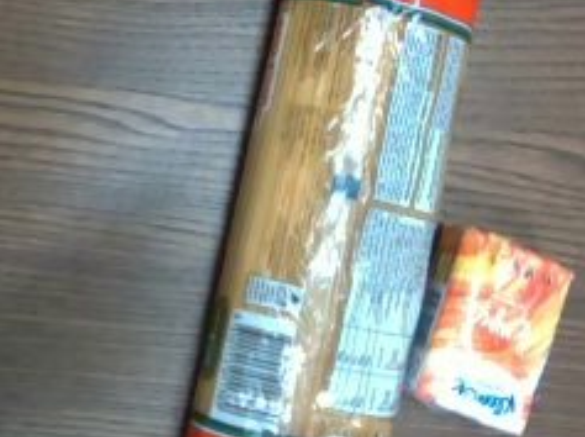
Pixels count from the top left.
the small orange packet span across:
5.6 centimeters.
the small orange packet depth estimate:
33.3 centimeters.
